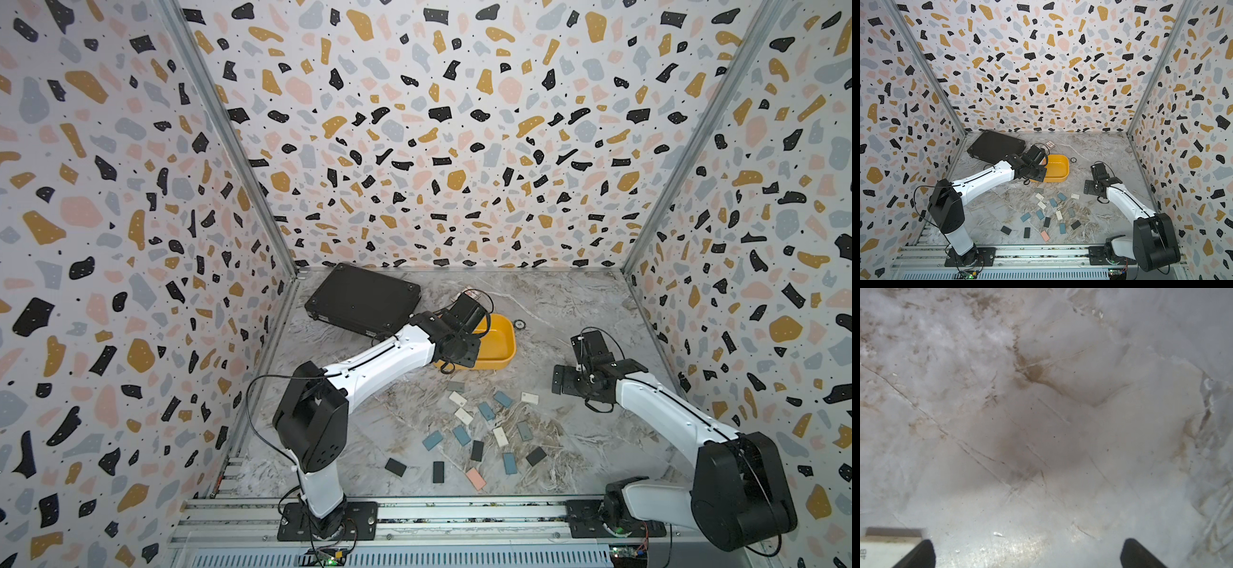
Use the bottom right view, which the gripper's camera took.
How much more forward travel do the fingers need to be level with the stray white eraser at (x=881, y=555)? Around 2.6 centimeters.
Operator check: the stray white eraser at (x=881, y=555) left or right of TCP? Left.
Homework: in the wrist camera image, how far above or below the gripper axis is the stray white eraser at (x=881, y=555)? 4.3 centimeters down.
